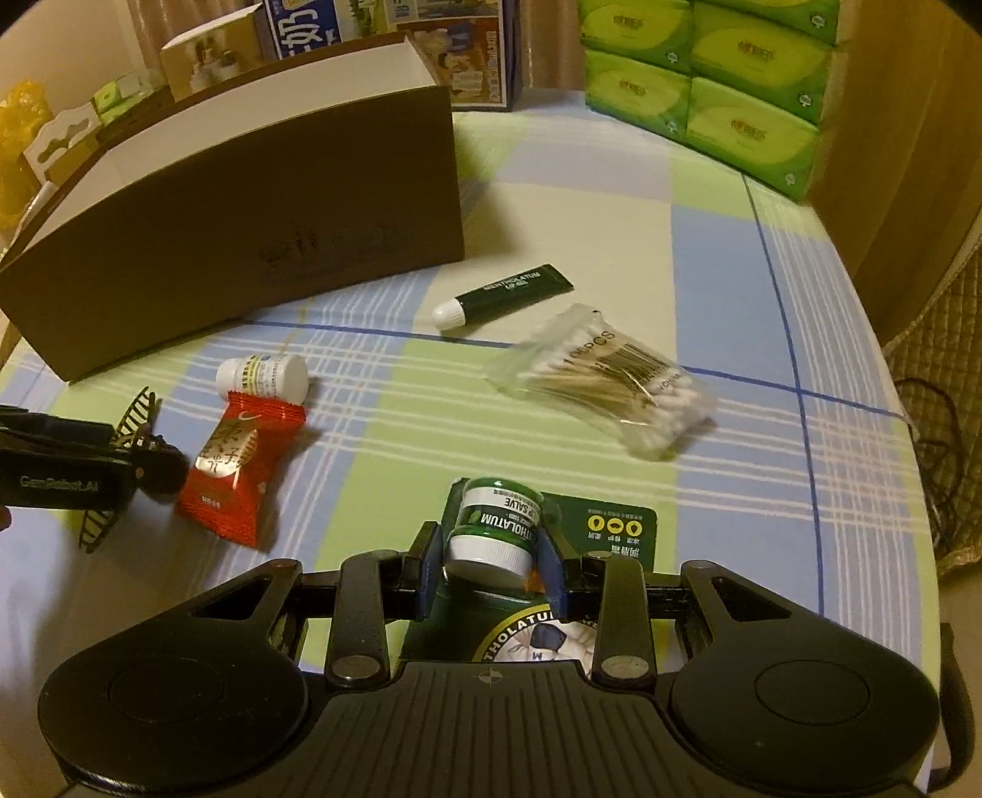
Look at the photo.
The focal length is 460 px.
Question: Estimate the real-world distance between the green salve jar seen at (496, 527) and the rounded table seen at (766, 258). A rough figure will do.
Answer: 28 centimeters.

Question: Seen from the camera, which is farther off, the green salve jar seen at (496, 527) or the rounded table seen at (766, 258)?
Answer: The rounded table.

Question: Would the green salve jar seen at (496, 527) go between two walls 1 centimeter apart? Reply YES or NO.
Answer: NO.

